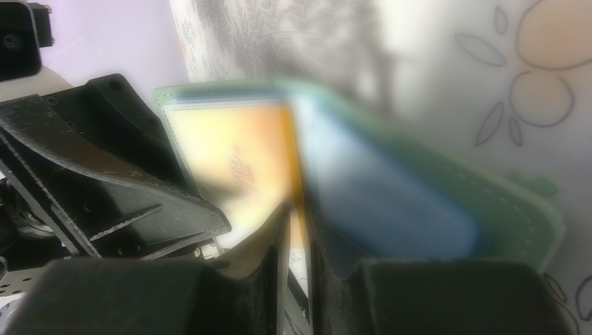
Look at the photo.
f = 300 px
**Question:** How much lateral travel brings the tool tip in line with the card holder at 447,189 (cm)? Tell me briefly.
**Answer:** That's 3.6 cm right.

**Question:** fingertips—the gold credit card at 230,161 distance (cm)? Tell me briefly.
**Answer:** My estimate: 3.9 cm.

